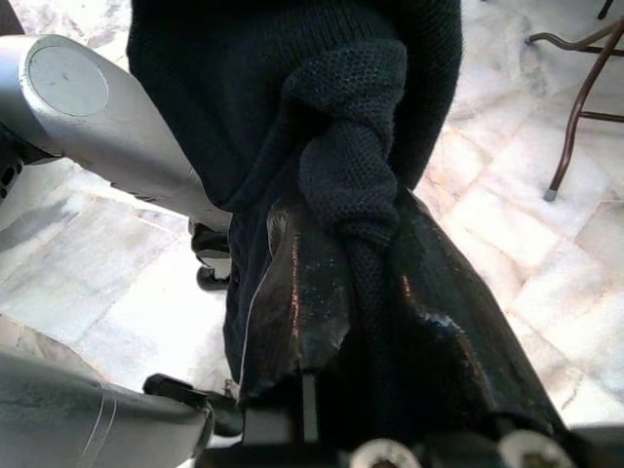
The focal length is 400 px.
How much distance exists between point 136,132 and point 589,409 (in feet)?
3.096

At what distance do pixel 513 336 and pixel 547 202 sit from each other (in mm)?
1070

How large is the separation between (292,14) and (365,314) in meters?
0.057

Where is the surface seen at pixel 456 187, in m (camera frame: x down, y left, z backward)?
(-0.101, -0.361, -0.990)

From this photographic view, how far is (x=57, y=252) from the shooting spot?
0.941m

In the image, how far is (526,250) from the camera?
3.028 ft

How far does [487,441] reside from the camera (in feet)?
0.205

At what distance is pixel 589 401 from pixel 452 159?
61.0cm

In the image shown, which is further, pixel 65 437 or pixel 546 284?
pixel 546 284

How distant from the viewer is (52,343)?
849 mm

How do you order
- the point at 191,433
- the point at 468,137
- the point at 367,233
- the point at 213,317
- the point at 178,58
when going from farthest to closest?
the point at 468,137 > the point at 213,317 > the point at 191,433 > the point at 178,58 > the point at 367,233

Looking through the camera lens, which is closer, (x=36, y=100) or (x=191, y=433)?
(x=36, y=100)

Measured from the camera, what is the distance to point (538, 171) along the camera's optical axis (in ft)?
3.326

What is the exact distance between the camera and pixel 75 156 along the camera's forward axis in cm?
28.7

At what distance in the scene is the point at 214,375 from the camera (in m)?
0.802

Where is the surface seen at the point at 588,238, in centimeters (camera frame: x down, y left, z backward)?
(2.6, -66.1, -94.0)

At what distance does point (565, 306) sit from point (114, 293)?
1018 millimetres

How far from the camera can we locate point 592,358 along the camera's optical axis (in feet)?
2.700

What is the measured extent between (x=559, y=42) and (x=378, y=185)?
4.211ft

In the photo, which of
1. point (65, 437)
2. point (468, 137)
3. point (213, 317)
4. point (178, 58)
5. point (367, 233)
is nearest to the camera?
point (367, 233)

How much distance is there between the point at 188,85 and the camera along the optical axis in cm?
11.0

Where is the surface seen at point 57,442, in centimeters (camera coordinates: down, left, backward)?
(12.7, 15.2, -23.1)

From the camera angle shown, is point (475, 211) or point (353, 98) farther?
point (475, 211)
